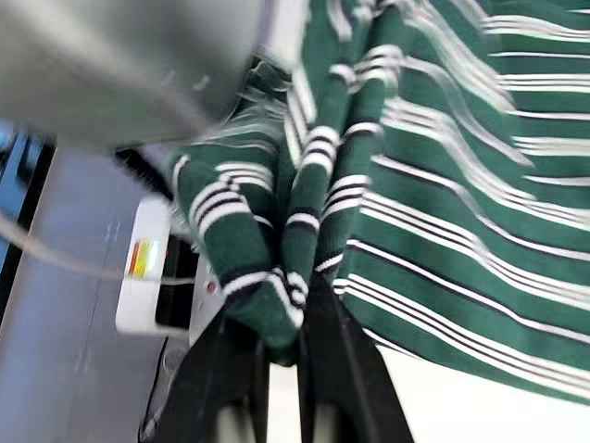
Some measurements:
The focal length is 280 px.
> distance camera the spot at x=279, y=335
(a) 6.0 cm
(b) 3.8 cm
(a)
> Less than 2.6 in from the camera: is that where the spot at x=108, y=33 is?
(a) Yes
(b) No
(b)
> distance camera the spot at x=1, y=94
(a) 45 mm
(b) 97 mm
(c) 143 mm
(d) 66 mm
(b)
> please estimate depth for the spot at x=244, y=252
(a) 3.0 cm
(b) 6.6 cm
(b)
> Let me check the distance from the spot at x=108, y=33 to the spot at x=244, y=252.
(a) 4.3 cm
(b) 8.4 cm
(b)
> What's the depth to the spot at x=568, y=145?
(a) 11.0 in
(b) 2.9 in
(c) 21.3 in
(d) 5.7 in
(d)
